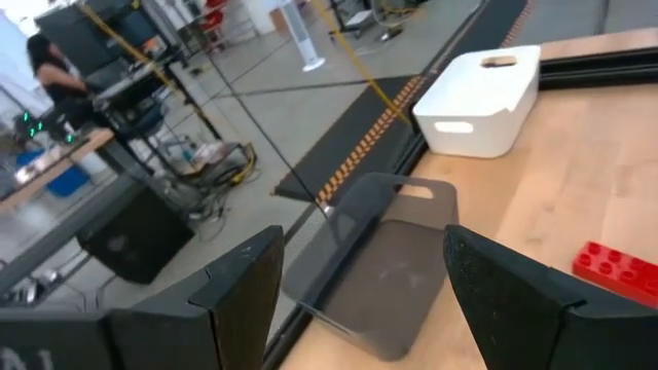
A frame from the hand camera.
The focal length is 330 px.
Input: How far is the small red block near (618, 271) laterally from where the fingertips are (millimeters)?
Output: Right 243 millimeters
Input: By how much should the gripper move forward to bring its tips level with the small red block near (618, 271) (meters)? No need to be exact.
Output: 0.15 meters
